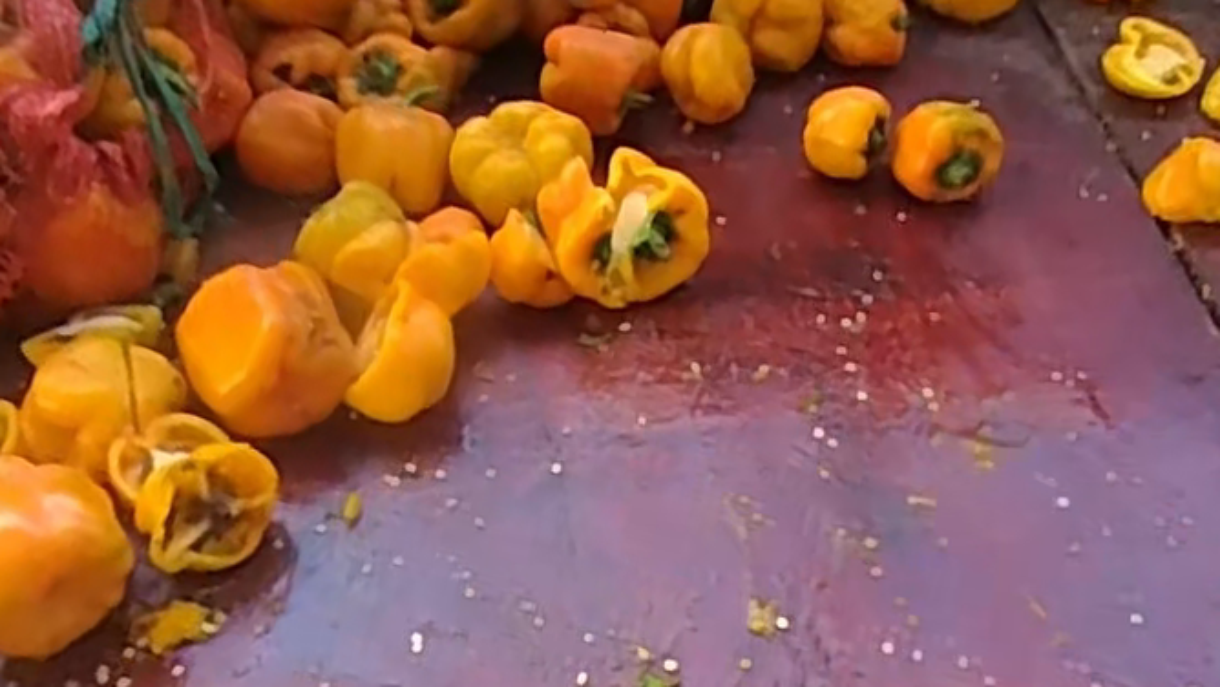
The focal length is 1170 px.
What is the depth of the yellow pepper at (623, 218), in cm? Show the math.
Opposite edges: (537, 216), (709, 216)
Actual size ≈ 9.2 cm
Size in the image = 709 - 537 = 172 px
Depth = focal length × actual size / size in the image = 1170 × 9.2 / 172 = 62.6 cm
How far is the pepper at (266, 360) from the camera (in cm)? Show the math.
Opposite edges: (178, 348), (356, 350)
Actual size ≈ 8.5 cm
Size in the image = √((356 - 178)² + (350 - 348)²) = 178 px
Depth = focal length × actual size / size in the image = 1170 × 8.5 / 178 = 55.9 cm
